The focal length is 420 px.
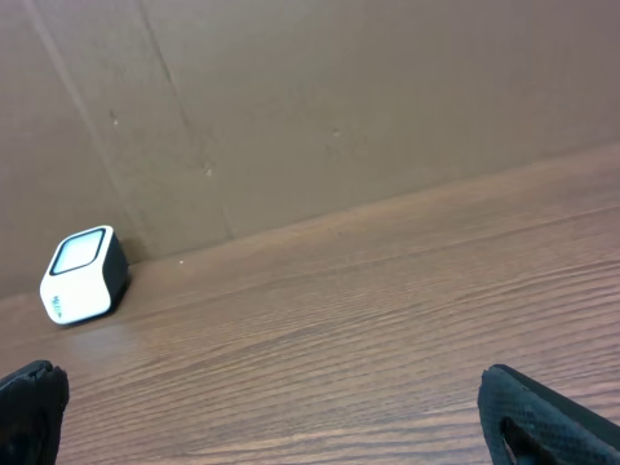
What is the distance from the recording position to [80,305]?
528 mm

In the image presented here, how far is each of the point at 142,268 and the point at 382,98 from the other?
1.460ft

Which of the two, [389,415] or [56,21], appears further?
[56,21]

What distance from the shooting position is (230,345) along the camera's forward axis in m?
0.420

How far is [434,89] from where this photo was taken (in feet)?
1.852

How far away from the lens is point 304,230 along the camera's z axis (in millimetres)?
616

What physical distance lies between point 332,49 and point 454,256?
0.302m

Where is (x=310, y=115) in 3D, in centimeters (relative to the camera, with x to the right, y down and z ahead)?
(0.0, -16.1, 57.9)

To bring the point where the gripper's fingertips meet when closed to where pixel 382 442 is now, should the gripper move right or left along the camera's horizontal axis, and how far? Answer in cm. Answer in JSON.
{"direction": "right", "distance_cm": 5.6}

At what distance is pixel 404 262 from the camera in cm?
46.9

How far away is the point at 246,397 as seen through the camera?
0.352 metres

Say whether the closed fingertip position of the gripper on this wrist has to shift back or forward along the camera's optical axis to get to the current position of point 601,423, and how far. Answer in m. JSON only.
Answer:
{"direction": "back", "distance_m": 0.024}

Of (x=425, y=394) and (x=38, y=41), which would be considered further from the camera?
(x=38, y=41)

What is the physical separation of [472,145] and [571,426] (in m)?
0.577

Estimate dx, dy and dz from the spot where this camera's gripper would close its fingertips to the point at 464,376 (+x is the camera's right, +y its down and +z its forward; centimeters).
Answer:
(12.0, 7.2, 22.2)

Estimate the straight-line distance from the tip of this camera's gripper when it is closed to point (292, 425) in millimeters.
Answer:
246

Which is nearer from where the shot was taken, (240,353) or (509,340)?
(509,340)

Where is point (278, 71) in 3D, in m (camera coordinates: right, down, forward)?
(-0.043, -0.214, 0.554)

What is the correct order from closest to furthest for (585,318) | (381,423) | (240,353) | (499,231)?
(381,423) → (585,318) → (240,353) → (499,231)

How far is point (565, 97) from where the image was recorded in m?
0.569

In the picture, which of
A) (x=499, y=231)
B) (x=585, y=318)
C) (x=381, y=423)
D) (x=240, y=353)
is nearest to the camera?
(x=381, y=423)

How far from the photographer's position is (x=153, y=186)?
62.1 cm

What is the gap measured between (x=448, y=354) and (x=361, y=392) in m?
0.076

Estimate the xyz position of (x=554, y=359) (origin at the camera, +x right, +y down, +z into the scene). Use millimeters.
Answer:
(174, 91, 310)

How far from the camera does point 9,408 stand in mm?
73

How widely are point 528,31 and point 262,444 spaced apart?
21.94 inches

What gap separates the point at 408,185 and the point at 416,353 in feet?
1.065
